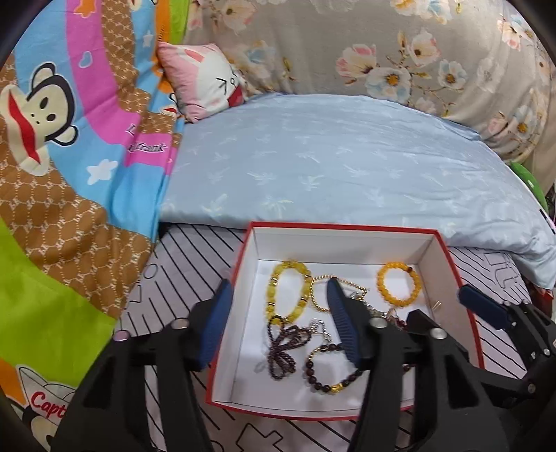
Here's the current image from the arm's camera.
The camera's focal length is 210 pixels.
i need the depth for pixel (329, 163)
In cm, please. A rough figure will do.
38 cm

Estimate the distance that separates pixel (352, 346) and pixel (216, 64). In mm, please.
898 mm

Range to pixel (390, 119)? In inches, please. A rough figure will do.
26 in

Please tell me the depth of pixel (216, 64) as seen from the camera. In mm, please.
619 mm

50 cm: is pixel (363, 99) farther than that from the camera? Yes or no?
yes

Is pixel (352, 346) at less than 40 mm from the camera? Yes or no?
no

